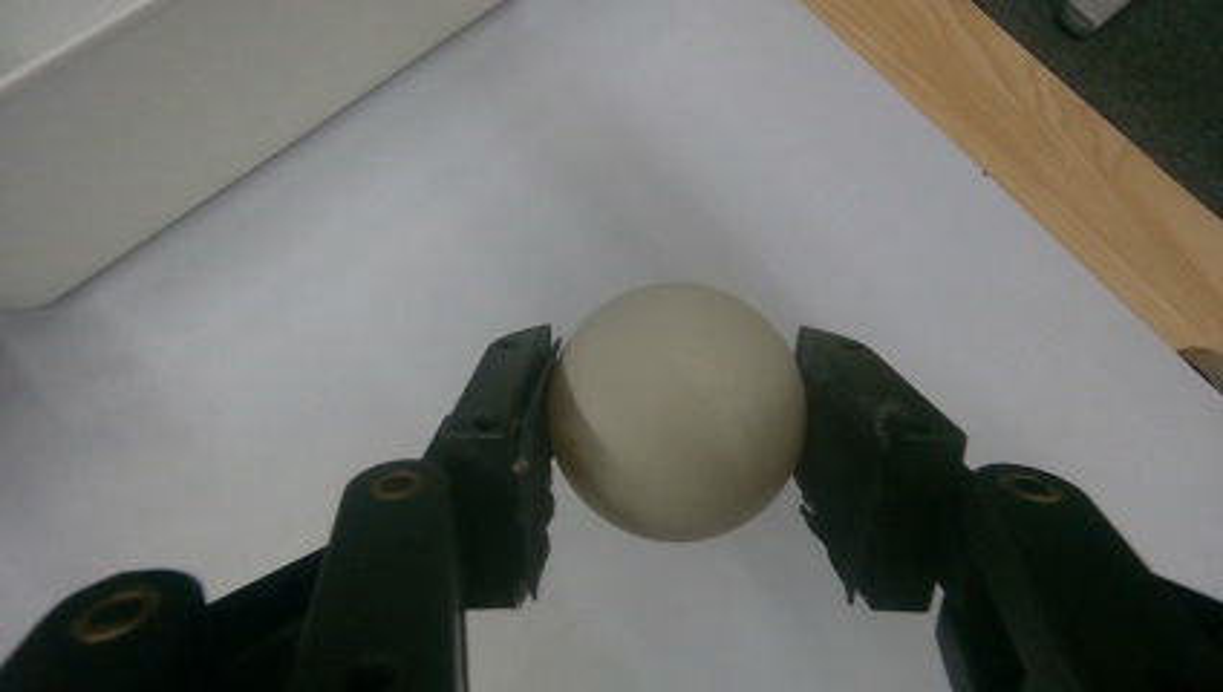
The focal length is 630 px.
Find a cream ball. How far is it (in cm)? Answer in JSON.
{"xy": [676, 407], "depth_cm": 8.8}
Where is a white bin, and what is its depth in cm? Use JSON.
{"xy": [203, 125], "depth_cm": 22.9}
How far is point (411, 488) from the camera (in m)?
0.07
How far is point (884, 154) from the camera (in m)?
0.30
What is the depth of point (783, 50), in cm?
30.9
